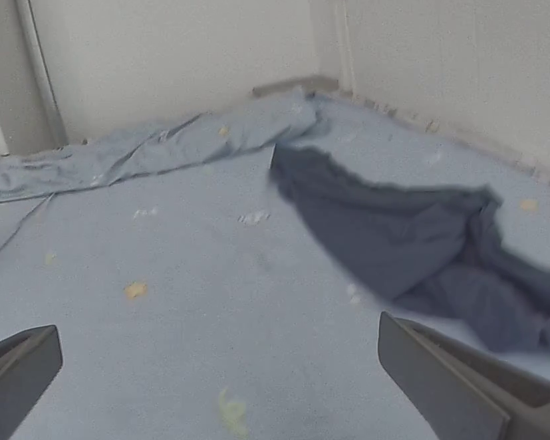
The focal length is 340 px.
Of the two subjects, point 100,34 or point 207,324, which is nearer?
point 207,324

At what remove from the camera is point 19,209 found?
743 mm

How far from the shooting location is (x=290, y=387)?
31.6 centimetres

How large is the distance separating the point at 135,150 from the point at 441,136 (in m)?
0.80

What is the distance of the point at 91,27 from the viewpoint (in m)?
1.47

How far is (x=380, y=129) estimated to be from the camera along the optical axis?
91.0 centimetres

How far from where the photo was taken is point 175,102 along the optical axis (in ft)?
5.81

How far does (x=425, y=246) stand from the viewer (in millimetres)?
420

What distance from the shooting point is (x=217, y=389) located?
0.32 meters

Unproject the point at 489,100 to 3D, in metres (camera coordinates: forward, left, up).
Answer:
(0.684, -0.483, 0.243)

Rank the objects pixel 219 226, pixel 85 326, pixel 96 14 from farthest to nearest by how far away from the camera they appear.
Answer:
pixel 96 14 > pixel 219 226 > pixel 85 326

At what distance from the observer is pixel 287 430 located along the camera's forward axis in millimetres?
279

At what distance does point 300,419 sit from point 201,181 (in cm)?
57.9

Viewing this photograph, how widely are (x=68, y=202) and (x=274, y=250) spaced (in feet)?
1.85

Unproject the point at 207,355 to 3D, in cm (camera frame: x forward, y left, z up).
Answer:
(35.5, 6.8, -14.5)

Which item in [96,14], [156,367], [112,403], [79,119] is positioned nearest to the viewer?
[112,403]

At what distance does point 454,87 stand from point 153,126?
2.870 ft

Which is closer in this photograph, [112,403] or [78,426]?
[78,426]

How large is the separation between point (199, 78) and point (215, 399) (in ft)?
5.72

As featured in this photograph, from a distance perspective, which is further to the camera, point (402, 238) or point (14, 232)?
point (14, 232)

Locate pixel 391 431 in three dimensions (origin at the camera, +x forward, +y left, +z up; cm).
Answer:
(26.7, -10.0, -17.5)

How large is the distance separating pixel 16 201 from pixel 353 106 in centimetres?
109.6

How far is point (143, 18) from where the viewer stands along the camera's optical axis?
1.52 meters
